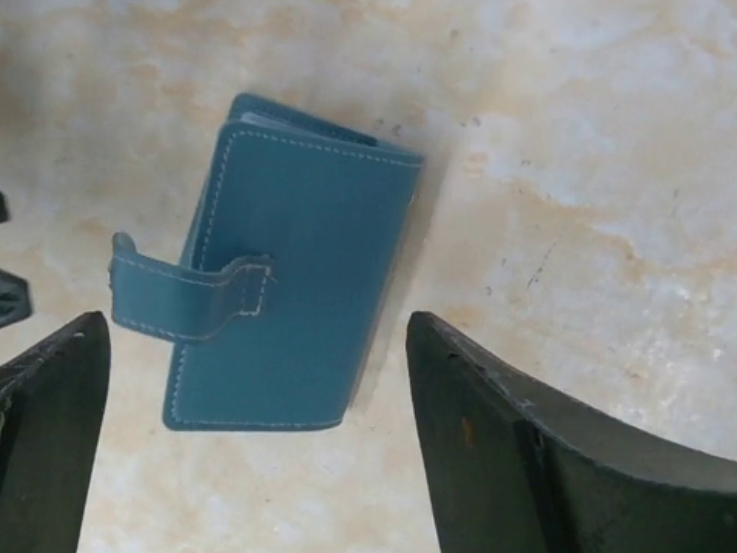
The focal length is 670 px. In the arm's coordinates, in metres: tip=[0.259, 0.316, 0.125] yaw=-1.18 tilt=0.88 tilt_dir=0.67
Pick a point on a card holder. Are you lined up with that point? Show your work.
Card holder: at (264, 307)
Where the gripper would land if it went straight down: (331, 287)
Gap right in the picture ≈ -0.018 m
Gap up in the picture ≈ -0.005 m
Picture right, in the arm's axes = (cos(yaw), sin(yaw)) = (cos(-1.18), sin(-1.18)) = (0.381, -0.925)
Picture up, in the arm's axes = (-sin(yaw), cos(yaw)) = (0.925, 0.381)
Move = gap right · picture right + gap up · picture up = -0.018 · (0.381, -0.925) + (-0.005) · (0.925, 0.381) = (-0.011, 0.015) m
Target = tip + move = (0.259, 0.316) + (-0.011, 0.015) = (0.248, 0.331) m
Distance to move = √((-0.011)² + 0.015²) = 0.019 m
Lined up (within 0.02 m)? 0.019 < 0.02, so yes
